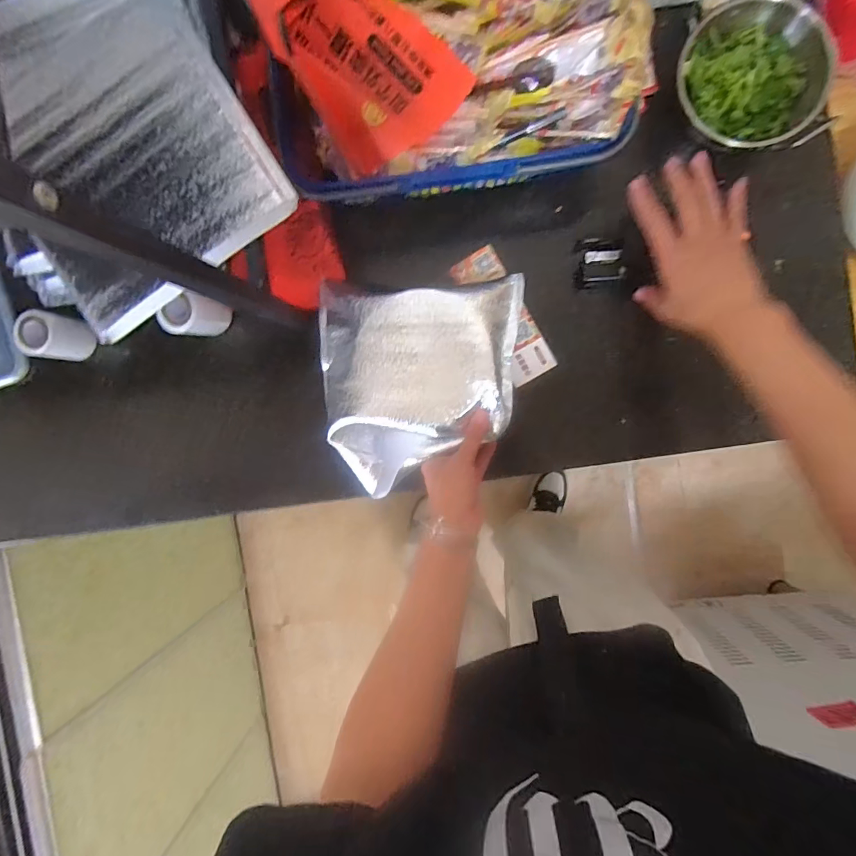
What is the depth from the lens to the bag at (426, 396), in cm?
50.6
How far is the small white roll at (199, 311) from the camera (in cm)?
53.2
